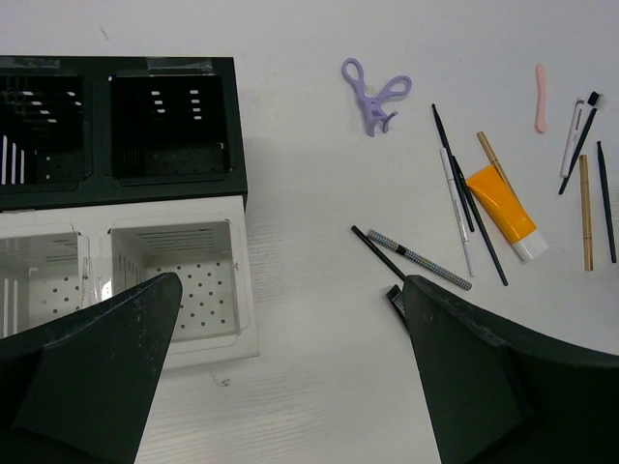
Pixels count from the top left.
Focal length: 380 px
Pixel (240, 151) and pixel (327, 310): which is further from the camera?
Of pixel (240, 151) and pixel (327, 310), the one sitting further away is pixel (327, 310).
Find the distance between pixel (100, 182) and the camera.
From the look of it, pixel (100, 182) is 23.7 centimetres from the camera.
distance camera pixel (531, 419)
Relative to the camera, pixel (531, 419) sits at a depth of 6.6 centimetres.
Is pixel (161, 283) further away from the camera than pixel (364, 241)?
no
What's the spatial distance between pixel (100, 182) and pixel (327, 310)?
Straight-line distance, pixel (100, 182) to pixel (327, 310): 23.3 centimetres.
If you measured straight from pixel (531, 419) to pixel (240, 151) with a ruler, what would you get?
Going straight from pixel (531, 419) to pixel (240, 151) covers 23.1 centimetres.
